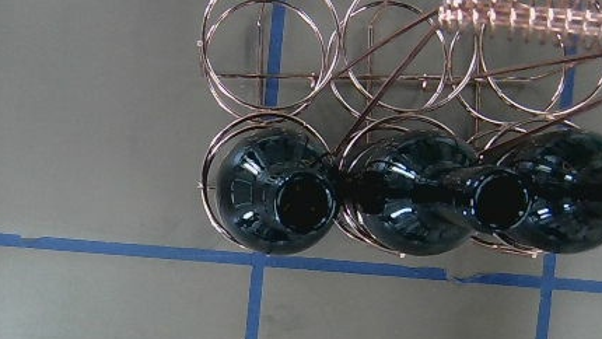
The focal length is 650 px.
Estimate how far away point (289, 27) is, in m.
0.509
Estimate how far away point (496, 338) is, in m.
0.530
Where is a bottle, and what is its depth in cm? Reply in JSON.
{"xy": [420, 191], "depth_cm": 33.1}
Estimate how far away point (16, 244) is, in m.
0.513
